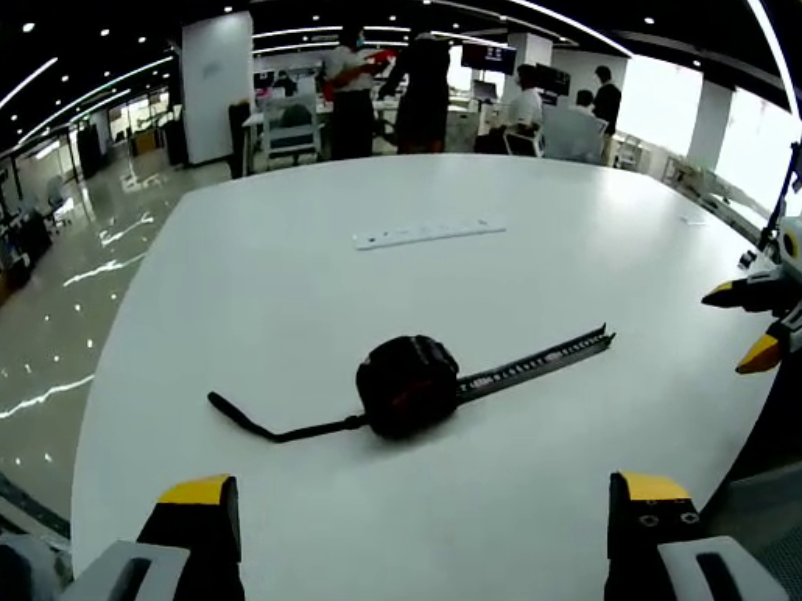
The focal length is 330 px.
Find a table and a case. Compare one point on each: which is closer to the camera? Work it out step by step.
Table: pixel (379, 282), depth ≈ 45.4 cm
Case: pixel (410, 386), depth ≈ 25.8 cm
Comparison: 25.8 < 45.4
Closer: case
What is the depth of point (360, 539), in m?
0.209
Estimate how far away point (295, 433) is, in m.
0.269
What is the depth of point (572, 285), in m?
0.497
